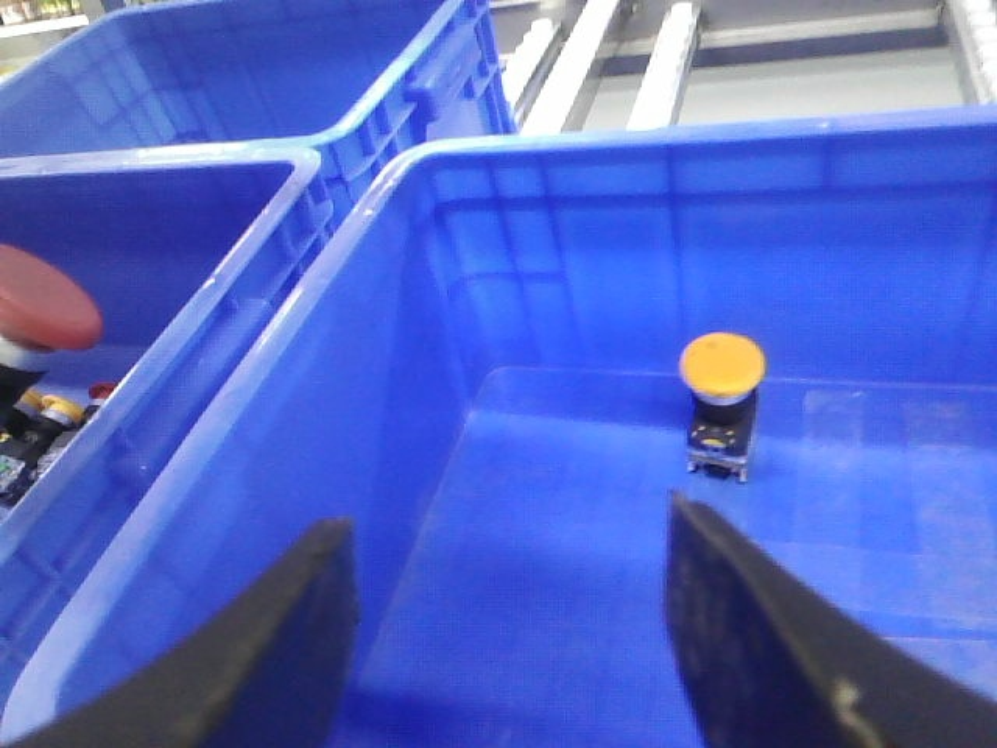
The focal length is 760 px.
Align with the orange-yellow domed button @ (722, 365): left or right?
That's right.

Check whether the deep blue ribbed plastic crate @ (461, 388) sits less than 20 in away from the jaw tips. Reply YES or NO.
YES.

